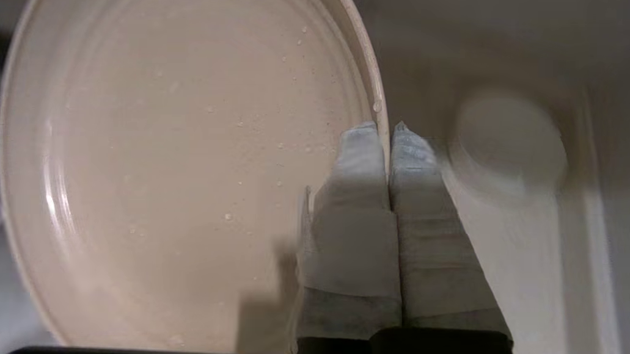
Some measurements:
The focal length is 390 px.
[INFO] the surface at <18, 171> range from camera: 173 millimeters.
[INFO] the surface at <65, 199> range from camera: 181 millimeters.
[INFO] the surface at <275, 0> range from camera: 145 millimeters.
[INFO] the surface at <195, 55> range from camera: 164 millimeters.
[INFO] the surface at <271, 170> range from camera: 164 millimeters.
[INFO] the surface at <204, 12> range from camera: 156 millimeters.
